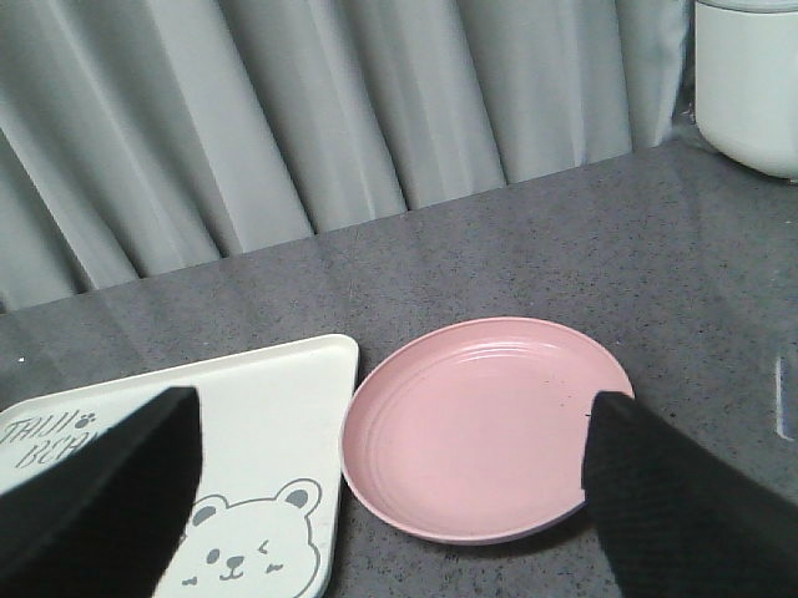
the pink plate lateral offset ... 0.050 meters to the right
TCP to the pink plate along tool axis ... 0.264 meters
